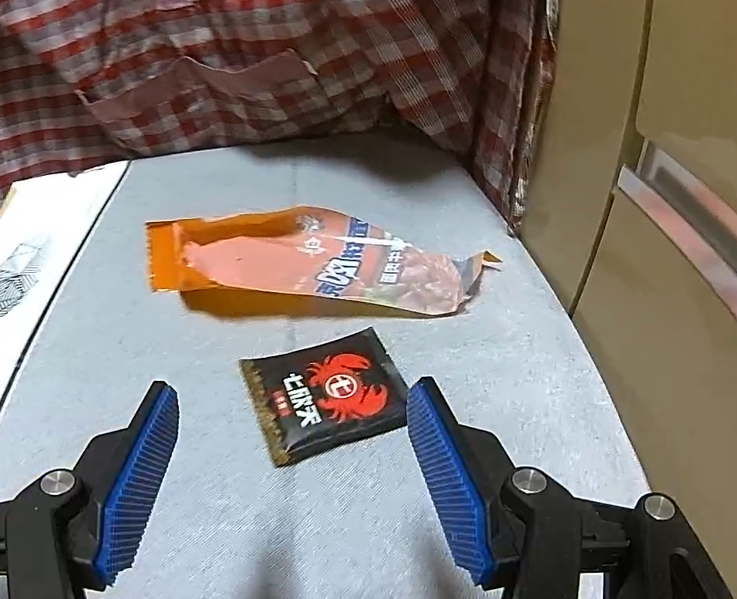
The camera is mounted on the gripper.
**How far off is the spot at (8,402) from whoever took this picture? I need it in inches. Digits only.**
9.5

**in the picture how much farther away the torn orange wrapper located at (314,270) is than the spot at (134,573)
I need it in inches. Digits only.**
6.2

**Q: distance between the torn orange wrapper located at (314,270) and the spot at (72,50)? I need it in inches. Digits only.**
15.5

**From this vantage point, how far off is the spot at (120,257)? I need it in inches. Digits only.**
14.2

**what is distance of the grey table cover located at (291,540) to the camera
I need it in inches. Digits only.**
8.1

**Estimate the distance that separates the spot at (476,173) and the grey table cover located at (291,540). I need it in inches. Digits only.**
14.4

